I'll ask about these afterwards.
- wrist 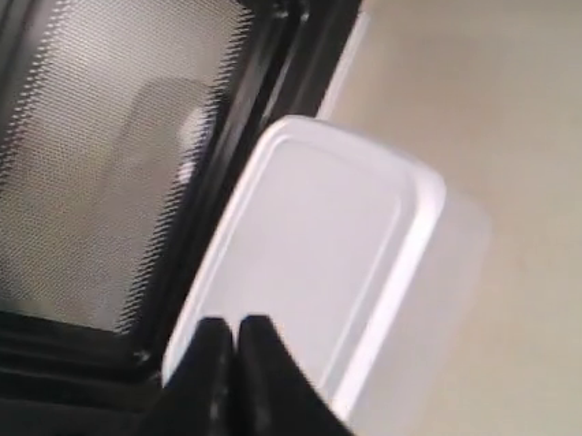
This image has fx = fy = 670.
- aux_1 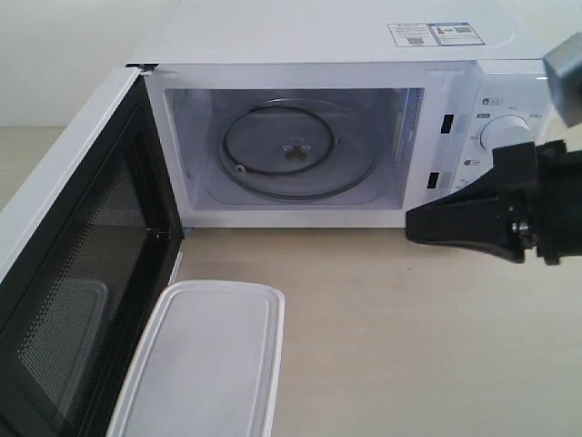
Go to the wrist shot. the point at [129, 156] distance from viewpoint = 0.386 m
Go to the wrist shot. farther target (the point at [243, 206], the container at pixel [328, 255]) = the point at [243, 206]
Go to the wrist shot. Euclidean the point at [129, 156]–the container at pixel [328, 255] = 0.137 m
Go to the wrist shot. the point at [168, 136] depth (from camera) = 0.397 m
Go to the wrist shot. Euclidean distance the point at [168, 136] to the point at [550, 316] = 0.226 m
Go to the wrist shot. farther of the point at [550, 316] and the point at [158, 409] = the point at [550, 316]
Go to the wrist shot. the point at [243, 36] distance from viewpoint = 0.403 m
